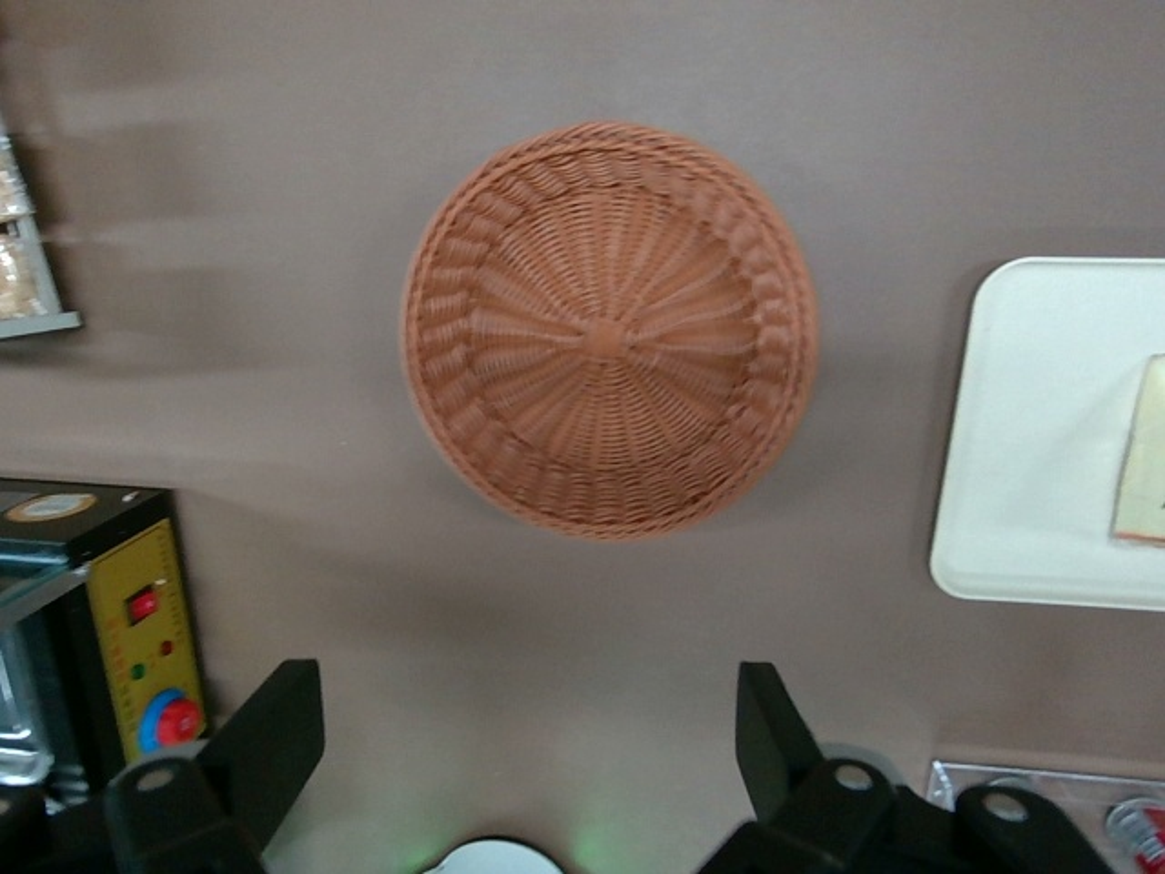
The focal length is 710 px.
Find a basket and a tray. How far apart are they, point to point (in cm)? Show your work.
Basket: at (608, 330), depth ≈ 53.0 cm
Tray: at (1036, 437), depth ≈ 52.8 cm
Difference in the image plane ≈ 33.2 cm
Depth difference = 53.0 - 52.8 = 0.2 cm
Distance = sqrt(difference in the image plane^2 + depth difference^2) = sqrt(33.2^2 + 0.2^2) = 33.2 cm
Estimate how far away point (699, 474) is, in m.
0.539
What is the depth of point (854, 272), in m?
0.512
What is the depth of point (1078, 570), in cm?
55.4
